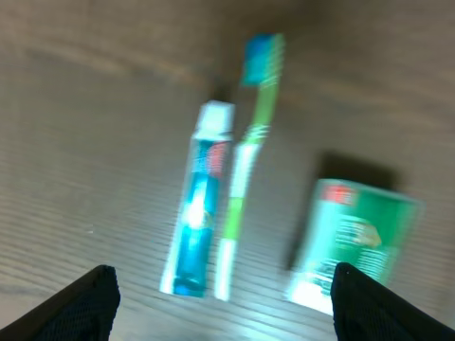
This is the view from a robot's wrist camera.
Q: If this photo were rotated 90 degrees counterclockwise, would the green packet located at column 362, row 218 be below or above the toothpaste cap located at column 215, row 121?
A: Above
Q: If the arm carries something sideways from the toothpaste cap located at column 215, row 121 to the green packet located at column 362, row 218, which direction does it move across the picture, left or right?
A: Right
